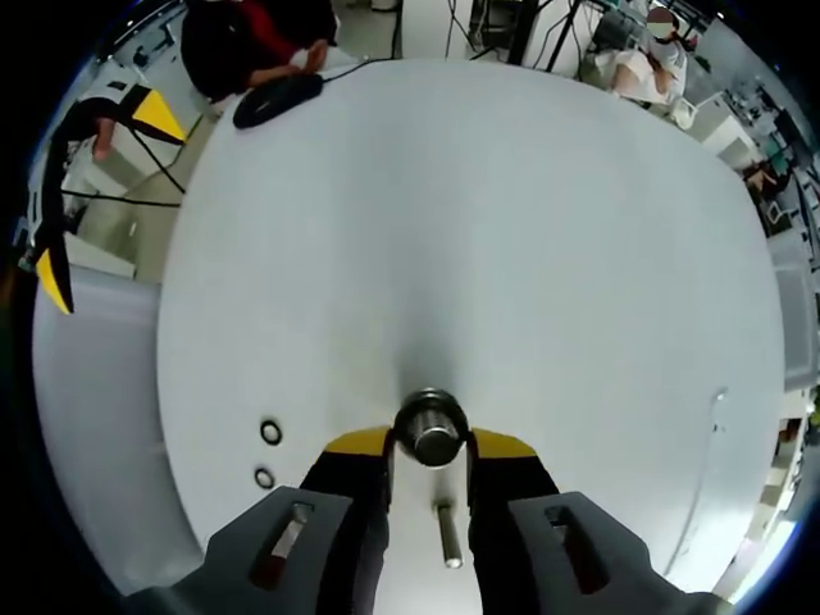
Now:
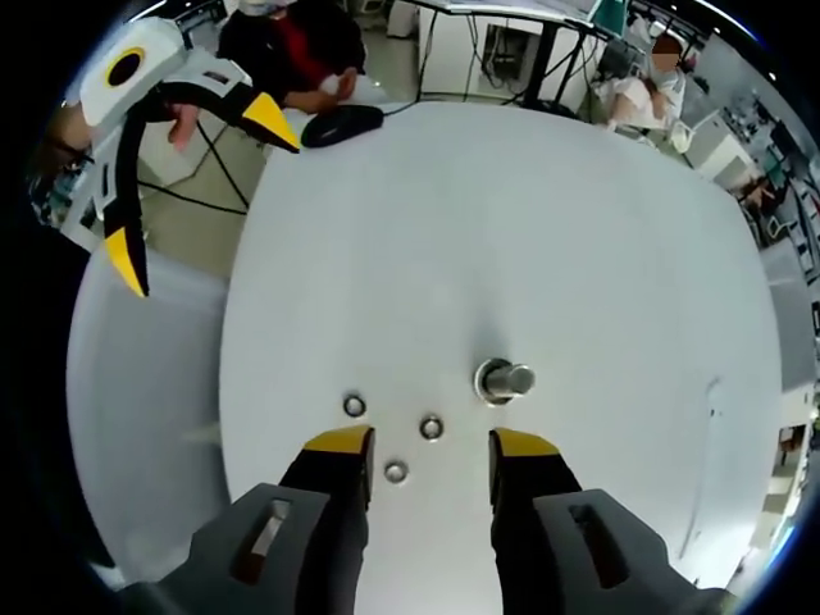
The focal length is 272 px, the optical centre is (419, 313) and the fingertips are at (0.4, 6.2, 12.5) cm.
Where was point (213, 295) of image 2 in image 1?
[146, 305]
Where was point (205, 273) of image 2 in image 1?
[138, 282]
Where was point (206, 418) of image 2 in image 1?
[156, 434]
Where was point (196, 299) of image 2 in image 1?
[130, 311]
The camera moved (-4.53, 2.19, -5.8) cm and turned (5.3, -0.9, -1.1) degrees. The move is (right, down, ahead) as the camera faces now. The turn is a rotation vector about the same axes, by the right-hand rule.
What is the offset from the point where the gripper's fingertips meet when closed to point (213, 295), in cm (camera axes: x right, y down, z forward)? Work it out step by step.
Same point in image 1: (146, 305)
Lens distortion: too large to triangulate
Depth ≈ 22.8 cm
Right of the camera ≈ -22.0 cm
Down from the camera ≈ -2.0 cm
From the fingertips = (right, down, depth) - fingertips = (-22.0, -2.0, 22.8) - (0.4, 6.2, 12.5) = (-22.4, -8.2, 10.3) cm
Between the fingers? no
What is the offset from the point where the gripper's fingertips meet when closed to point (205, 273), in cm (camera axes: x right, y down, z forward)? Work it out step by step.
Same point in image 1: (138, 282)
Lens distortion: too large to triangulate
Depth ≈ 21.8 cm
Right of the camera ≈ -22.5 cm
Down from the camera ≈ -4.2 cm
From the fingertips = (right, down, depth) - fingertips = (-22.5, -4.2, 21.8) - (0.4, 6.2, 12.5) = (-22.9, -10.4, 9.3) cm
Between the fingers? no
